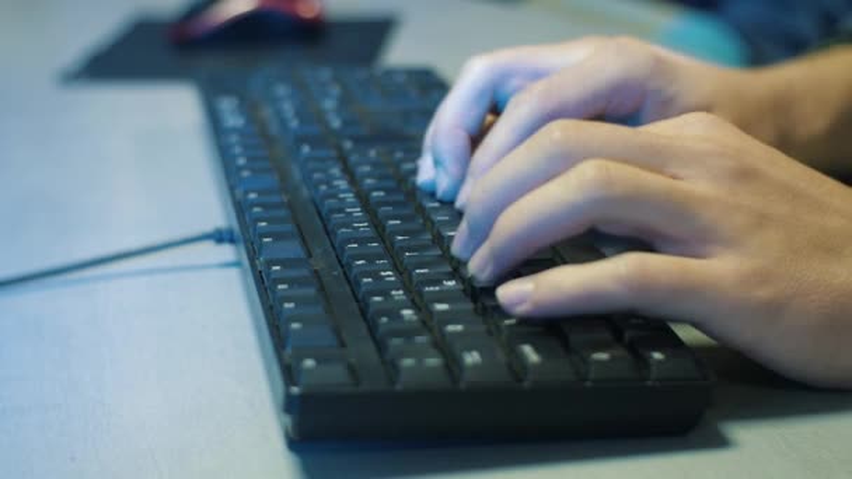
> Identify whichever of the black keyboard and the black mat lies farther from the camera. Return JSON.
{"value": "black mat"}
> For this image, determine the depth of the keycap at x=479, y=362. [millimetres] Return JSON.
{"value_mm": 473}
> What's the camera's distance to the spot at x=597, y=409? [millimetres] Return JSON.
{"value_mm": 476}
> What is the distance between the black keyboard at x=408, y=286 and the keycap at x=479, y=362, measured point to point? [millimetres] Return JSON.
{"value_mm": 60}
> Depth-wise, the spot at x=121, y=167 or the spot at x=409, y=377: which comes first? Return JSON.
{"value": "spot at x=409, y=377"}
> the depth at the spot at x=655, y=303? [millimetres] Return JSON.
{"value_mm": 496}
